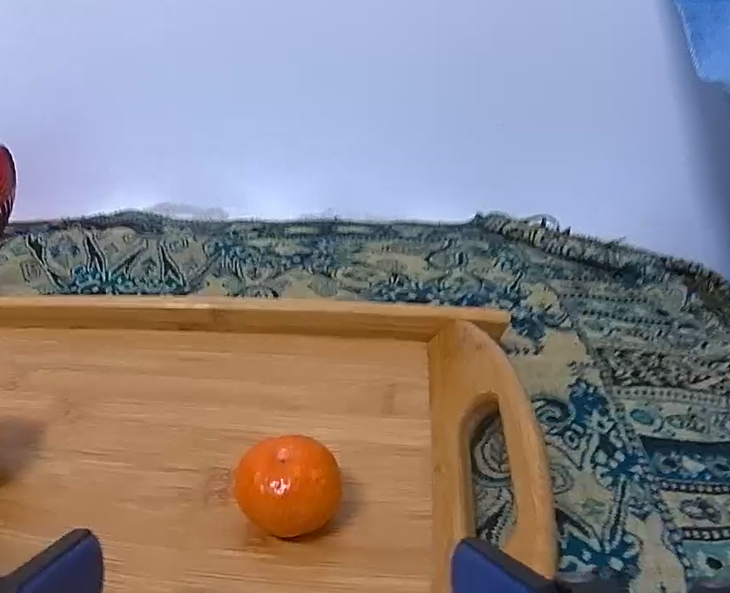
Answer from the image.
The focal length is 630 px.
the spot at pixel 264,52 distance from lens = 608 millimetres
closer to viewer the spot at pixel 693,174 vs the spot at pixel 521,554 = The spot at pixel 521,554
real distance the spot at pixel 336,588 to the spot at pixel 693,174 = 622 millimetres
